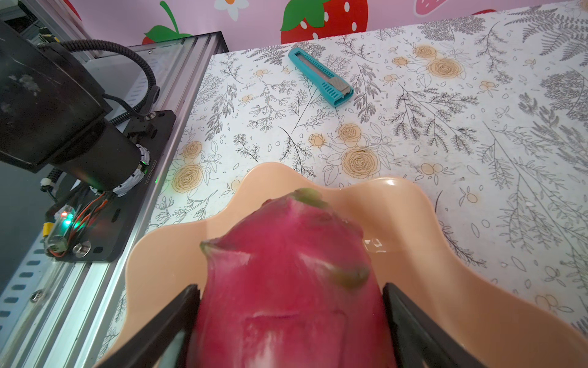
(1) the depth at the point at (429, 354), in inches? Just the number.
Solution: 2.5
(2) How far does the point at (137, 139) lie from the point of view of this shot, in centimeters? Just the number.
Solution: 27.6
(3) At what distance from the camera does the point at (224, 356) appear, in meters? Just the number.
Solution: 0.061
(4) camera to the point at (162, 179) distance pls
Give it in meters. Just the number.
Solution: 0.257
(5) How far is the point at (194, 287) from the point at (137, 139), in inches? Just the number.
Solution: 10.3
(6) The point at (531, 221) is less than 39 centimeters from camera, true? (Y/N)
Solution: Y
